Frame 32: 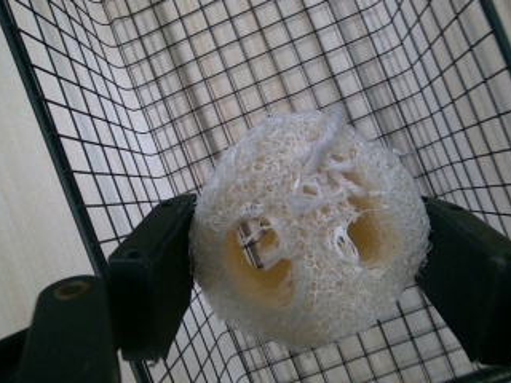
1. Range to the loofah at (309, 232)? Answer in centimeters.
Close to 7.3 cm.
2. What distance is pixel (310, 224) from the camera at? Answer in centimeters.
Around 7.2 cm.
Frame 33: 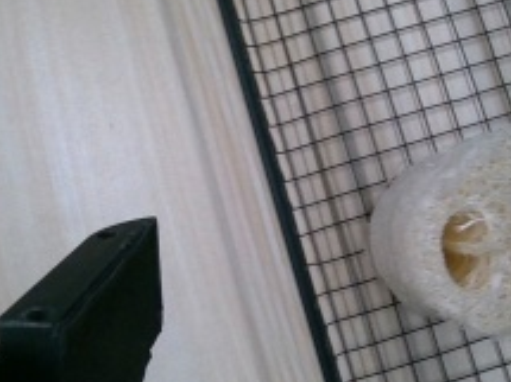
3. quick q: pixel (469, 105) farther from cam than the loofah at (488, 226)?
yes
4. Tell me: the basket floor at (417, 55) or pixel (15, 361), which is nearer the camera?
Pixel (15, 361) is closest.
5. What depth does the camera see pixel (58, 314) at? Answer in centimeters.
That's 6.6 cm.
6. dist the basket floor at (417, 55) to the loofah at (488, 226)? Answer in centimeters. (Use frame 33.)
Estimated: 11.6 cm.
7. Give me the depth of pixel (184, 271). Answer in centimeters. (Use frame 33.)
Somewhere near 23.6 cm.
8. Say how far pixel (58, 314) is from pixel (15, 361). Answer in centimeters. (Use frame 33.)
Estimated: 0.7 cm.
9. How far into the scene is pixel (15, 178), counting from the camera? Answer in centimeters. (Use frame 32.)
The camera is 20.8 cm from pixel (15, 178).
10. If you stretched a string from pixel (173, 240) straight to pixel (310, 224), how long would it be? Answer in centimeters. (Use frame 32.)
roughly 3.0 cm
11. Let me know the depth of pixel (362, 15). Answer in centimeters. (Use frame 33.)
Depth: 24.0 cm.
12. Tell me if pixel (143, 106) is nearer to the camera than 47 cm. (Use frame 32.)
yes
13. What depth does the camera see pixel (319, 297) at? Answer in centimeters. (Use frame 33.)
Close to 22.8 cm.
